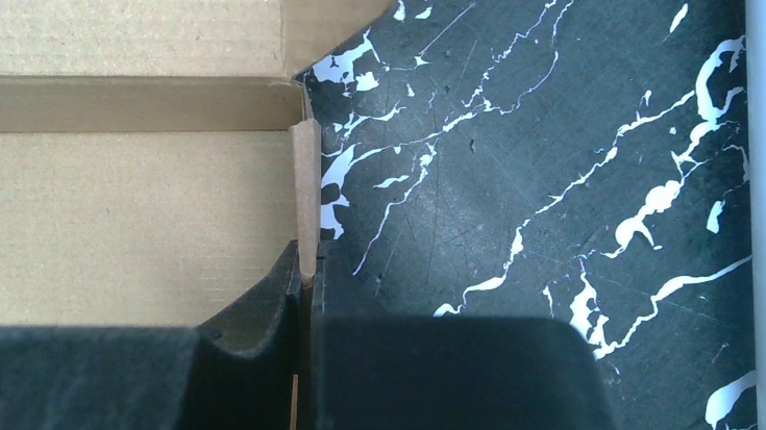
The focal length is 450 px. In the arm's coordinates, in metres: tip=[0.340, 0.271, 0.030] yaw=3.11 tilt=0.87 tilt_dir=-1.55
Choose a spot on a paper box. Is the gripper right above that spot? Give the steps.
Paper box: at (106, 186)
Going straight down, the gripper lands at: (315, 246)
Offset right in the picture ≈ -0.075 m
Offset up in the picture ≈ 0.022 m
Picture right, in the arm's axes = (cos(yaw), sin(yaw)) = (cos(3.11), sin(3.11)) = (-1.000, 0.032)
Picture up, in the arm's axes = (-sin(yaw), cos(yaw)) = (-0.032, -1.000)
Move = offset right · picture right + offset up · picture up = -0.075 · (-1.000, 0.032) + 0.022 · (-0.032, -1.000) = (0.074, -0.024) m
Target = tip + move = (0.340, 0.271) + (0.074, -0.024) = (0.414, 0.247) m
Length of the move = √(0.074² + (-0.024)²) = 0.078 m
Lined up (within 0.02 m)? 0.078 ≥ 0.02, so no
